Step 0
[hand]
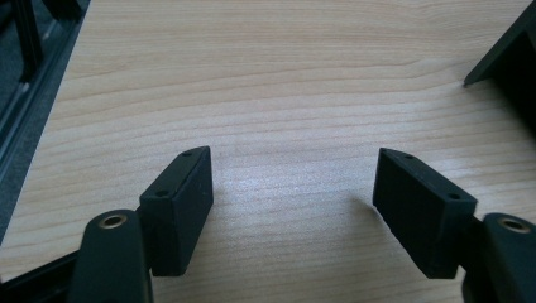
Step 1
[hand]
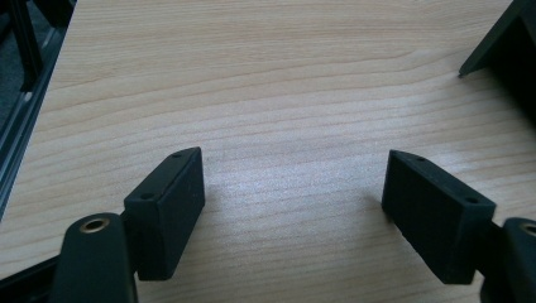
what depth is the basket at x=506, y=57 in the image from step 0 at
The basket at x=506, y=57 in the image from step 0 appears at a camera distance of 13.0 centimetres.
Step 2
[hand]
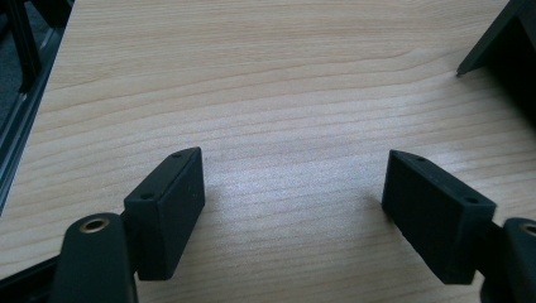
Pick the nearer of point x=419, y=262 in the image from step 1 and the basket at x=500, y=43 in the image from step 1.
Measured from the camera, the closer of point x=419, y=262 in the image from step 1 and the basket at x=500, y=43 in the image from step 1 is point x=419, y=262 in the image from step 1.
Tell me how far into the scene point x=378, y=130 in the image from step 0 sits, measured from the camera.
Point x=378, y=130 in the image from step 0 sits 13.1 centimetres from the camera.
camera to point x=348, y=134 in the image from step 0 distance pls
From where the picture was taken, point x=348, y=134 in the image from step 0 is about 12.9 centimetres away.
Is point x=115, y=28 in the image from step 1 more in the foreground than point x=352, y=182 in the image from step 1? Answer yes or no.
No.
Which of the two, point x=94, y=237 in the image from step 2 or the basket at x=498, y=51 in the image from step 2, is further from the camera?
Seen from the camera, of point x=94, y=237 in the image from step 2 and the basket at x=498, y=51 in the image from step 2 the further one is the basket at x=498, y=51 in the image from step 2.
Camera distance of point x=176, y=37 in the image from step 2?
The estimated depth of point x=176, y=37 in the image from step 2 from the camera is 15.3 centimetres.
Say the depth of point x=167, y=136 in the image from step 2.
The camera sees point x=167, y=136 in the image from step 2 at a depth of 12.3 centimetres.
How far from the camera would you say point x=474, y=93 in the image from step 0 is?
The scene depth at point x=474, y=93 in the image from step 0 is 14.4 centimetres.
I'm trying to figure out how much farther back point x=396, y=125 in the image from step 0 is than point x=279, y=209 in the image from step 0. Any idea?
Measured from the camera, point x=396, y=125 in the image from step 0 sits behind point x=279, y=209 in the image from step 0 by 2.2 centimetres.
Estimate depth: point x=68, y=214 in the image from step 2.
The estimated depth of point x=68, y=214 in the image from step 2 from the camera is 10.6 centimetres.
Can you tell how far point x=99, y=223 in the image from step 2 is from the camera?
Point x=99, y=223 in the image from step 2 has a depth from the camera of 6.3 centimetres.
